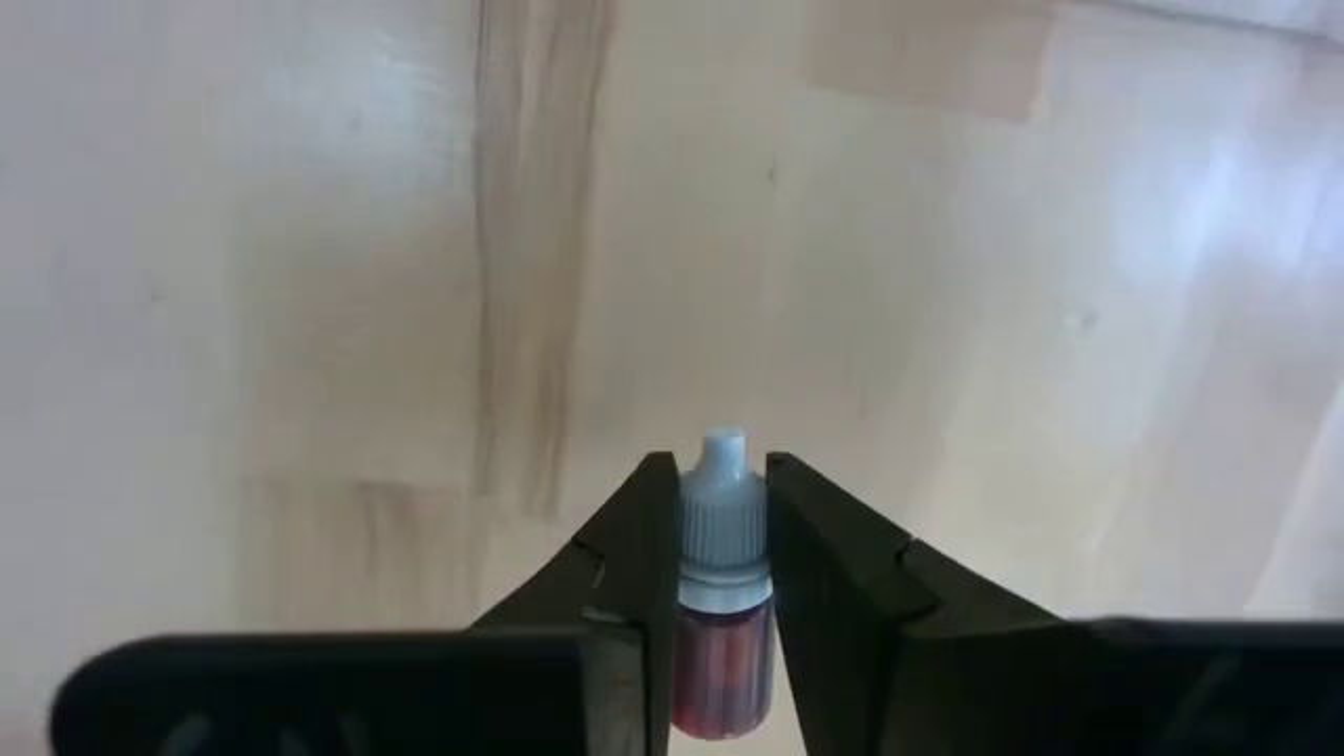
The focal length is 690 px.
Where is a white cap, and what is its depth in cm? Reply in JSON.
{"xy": [725, 568], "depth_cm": 9.8}
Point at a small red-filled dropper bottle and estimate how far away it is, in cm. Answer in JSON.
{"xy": [725, 612], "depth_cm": 9.9}
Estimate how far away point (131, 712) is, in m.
0.035
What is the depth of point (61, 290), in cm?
10.9
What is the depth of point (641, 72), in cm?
11.1
